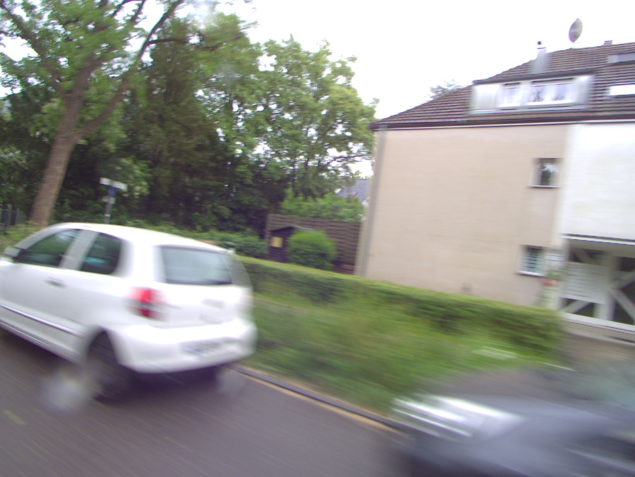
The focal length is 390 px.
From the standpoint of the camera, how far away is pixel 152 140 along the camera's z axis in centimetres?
1824

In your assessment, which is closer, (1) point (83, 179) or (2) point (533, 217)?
(2) point (533, 217)

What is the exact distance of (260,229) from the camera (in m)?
28.6

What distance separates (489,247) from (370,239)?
418 cm

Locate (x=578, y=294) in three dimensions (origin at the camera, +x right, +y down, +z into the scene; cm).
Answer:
(769, 160, 1177)

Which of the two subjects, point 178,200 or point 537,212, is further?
point 178,200

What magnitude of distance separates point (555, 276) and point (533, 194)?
10.4 feet

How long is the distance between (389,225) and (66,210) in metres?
13.5

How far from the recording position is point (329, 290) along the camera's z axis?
9.70 meters

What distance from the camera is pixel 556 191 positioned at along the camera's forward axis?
1207 cm

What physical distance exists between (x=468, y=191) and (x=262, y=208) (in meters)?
14.6

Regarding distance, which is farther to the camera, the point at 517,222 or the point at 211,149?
the point at 211,149

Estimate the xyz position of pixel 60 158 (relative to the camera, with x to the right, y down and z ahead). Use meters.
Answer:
(-6.51, -1.94, 9.78)

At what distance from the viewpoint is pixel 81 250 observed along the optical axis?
12.7ft

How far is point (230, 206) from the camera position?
23154mm

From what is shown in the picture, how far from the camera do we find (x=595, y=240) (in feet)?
32.6

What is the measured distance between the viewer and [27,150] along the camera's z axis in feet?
51.8

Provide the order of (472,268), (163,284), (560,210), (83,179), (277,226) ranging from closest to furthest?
(163,284), (560,210), (472,268), (83,179), (277,226)

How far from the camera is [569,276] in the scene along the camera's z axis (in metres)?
11.8

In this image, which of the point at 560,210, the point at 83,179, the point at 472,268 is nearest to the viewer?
the point at 560,210

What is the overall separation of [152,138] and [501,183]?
14.9 metres

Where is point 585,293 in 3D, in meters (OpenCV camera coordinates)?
(7.84, 1.57, 11.68)

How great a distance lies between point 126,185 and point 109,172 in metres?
1.12
